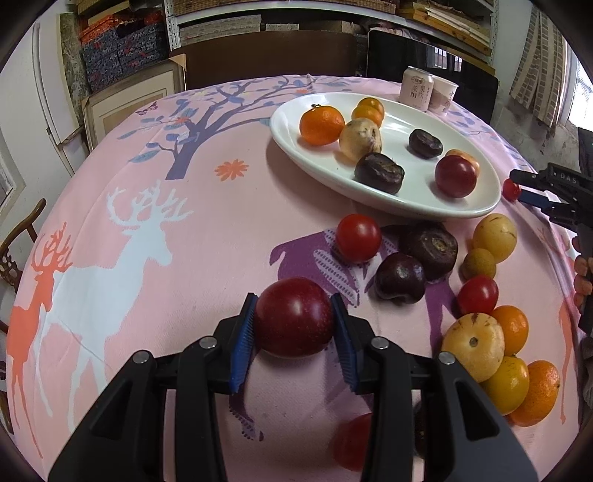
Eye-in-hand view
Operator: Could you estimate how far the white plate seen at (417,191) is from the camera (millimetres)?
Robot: 180 mm
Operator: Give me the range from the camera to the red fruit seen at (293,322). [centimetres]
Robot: 9.6 cm
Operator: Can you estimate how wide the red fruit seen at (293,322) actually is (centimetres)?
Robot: 3.7 cm
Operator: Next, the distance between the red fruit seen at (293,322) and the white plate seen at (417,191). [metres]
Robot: 0.161 m
